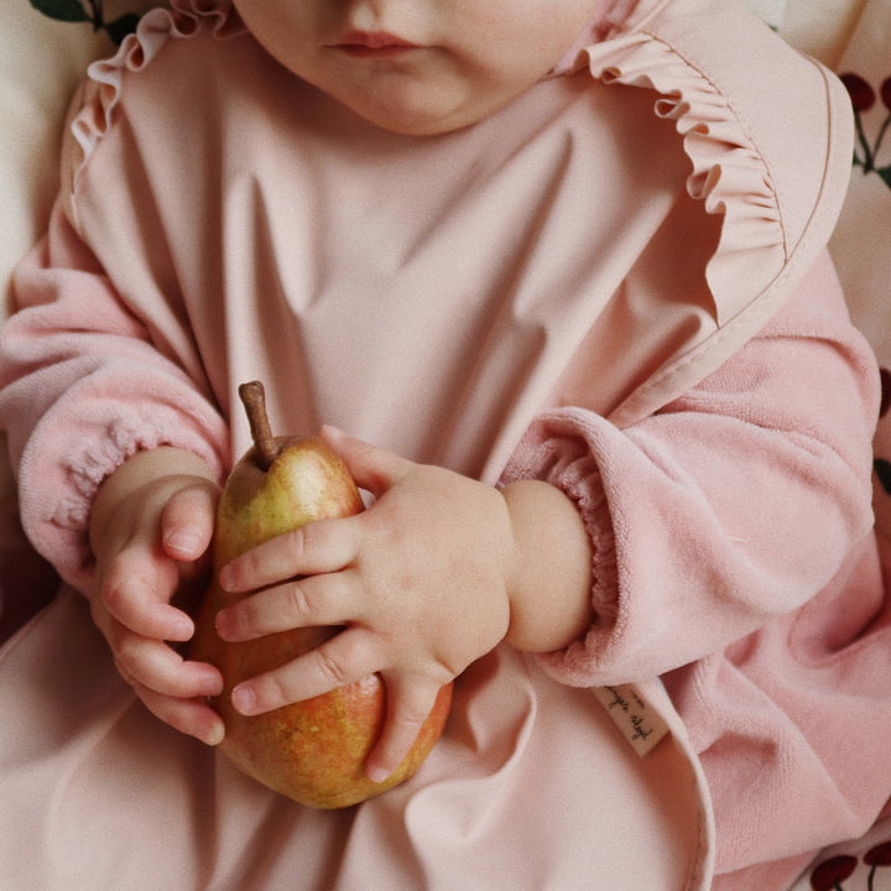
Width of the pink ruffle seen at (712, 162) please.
2.2cm.
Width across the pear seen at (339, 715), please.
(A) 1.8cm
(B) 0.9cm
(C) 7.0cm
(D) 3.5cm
C
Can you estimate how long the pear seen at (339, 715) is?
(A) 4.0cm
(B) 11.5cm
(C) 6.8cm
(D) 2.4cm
B
